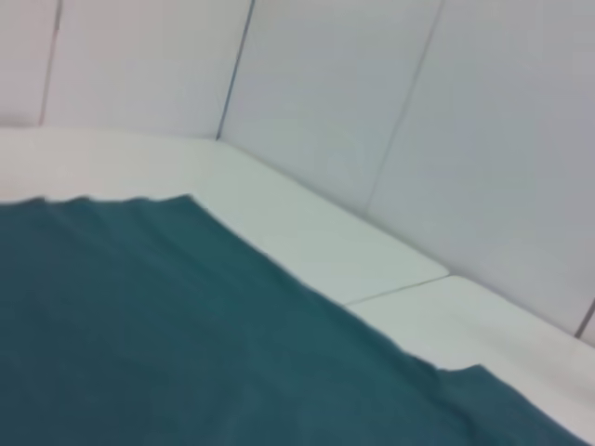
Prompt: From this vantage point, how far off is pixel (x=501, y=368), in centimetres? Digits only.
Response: 62.7

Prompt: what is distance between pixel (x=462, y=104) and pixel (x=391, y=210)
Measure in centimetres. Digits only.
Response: 20.5

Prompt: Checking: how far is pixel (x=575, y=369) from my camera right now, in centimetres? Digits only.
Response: 68.3

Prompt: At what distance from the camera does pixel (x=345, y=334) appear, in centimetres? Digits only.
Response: 57.6

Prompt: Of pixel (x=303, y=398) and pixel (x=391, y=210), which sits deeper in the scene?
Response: pixel (x=391, y=210)

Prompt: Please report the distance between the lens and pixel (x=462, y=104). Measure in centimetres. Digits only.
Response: 87.4

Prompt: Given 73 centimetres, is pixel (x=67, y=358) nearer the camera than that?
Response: yes

